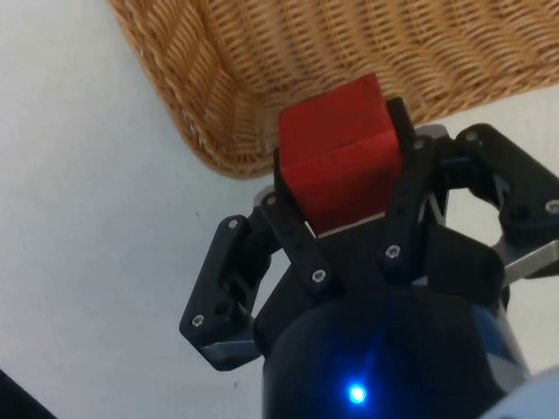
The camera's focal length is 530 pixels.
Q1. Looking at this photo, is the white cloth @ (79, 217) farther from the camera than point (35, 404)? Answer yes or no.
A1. no

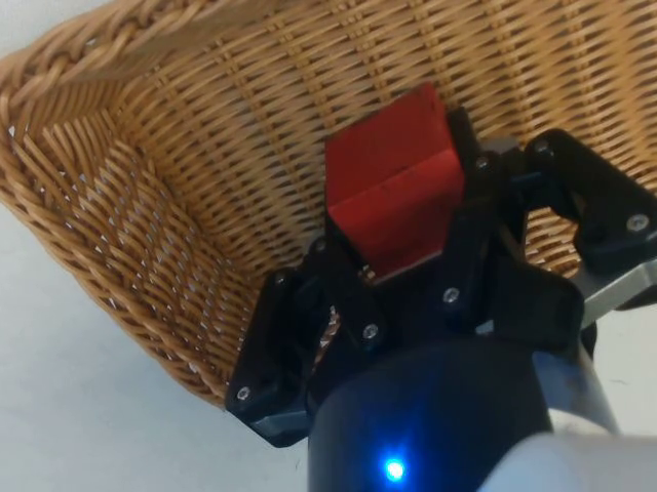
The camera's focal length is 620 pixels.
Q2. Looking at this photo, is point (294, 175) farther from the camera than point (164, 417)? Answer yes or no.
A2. no

